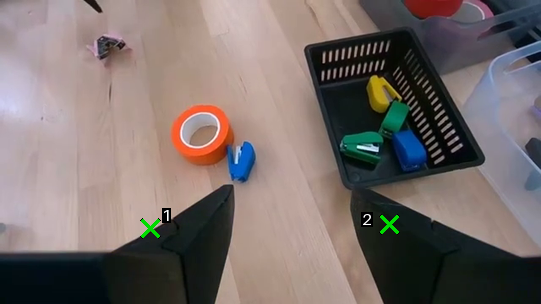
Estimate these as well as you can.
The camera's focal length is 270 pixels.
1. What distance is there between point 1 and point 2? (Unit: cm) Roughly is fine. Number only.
25
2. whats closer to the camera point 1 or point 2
point 2
